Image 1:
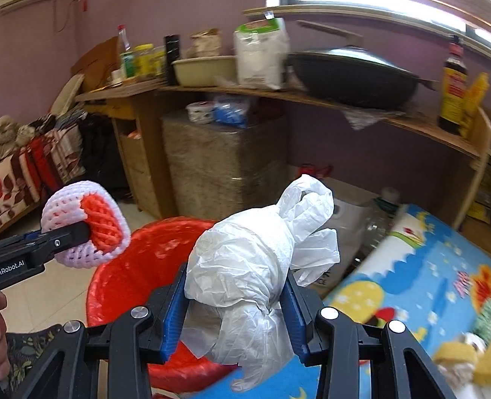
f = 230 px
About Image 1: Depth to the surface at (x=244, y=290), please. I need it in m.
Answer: 0.085 metres, roughly.
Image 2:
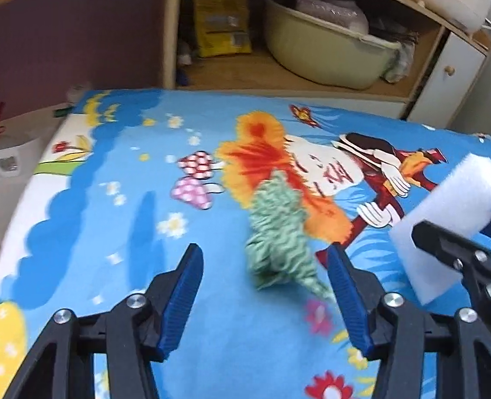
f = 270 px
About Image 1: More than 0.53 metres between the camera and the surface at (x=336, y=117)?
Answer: Yes.
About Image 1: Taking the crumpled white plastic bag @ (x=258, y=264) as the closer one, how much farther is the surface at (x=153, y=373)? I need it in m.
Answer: 0.084 metres more distance.
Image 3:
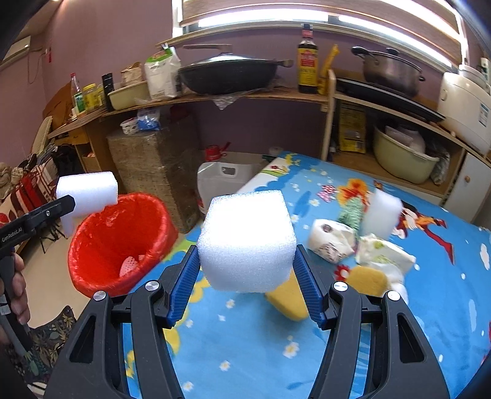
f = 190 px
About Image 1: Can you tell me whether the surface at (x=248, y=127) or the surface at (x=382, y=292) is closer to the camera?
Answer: The surface at (x=382, y=292) is closer to the camera.
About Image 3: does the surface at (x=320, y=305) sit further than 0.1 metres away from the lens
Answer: No.
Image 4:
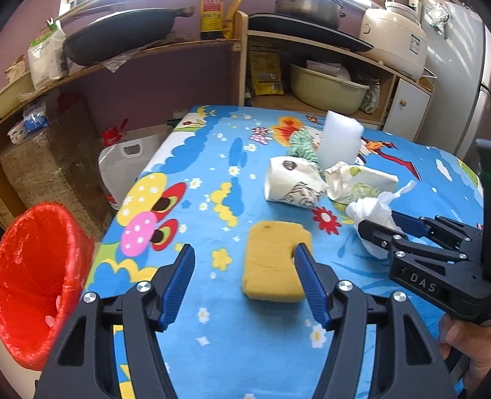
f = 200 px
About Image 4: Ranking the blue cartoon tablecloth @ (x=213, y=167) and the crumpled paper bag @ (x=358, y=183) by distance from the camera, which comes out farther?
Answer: The blue cartoon tablecloth is further.
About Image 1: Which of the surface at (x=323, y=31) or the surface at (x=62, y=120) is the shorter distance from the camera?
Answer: The surface at (x=323, y=31) is closer.
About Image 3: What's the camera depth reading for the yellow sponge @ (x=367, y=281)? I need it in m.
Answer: Close to 0.166 metres.
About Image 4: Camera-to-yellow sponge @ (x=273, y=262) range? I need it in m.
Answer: Close to 0.141 metres.
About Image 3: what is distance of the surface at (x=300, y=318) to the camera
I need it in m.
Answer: 0.169 metres from the camera.
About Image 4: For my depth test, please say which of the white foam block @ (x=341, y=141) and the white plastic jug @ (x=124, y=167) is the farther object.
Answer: The farther one is the white plastic jug.
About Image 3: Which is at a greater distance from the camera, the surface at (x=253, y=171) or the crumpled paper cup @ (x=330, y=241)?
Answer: I think the surface at (x=253, y=171).
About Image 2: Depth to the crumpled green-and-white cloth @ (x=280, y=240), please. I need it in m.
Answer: Depth: 0.156 metres.
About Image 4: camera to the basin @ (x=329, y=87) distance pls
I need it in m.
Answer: Around 0.443 metres.
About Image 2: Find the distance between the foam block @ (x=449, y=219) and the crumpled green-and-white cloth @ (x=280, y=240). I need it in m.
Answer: roughly 0.102 metres
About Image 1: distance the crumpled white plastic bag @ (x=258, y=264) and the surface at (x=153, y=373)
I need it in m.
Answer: They're about 0.200 metres apart.
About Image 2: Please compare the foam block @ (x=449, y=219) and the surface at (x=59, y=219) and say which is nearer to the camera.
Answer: The foam block @ (x=449, y=219), it seems.
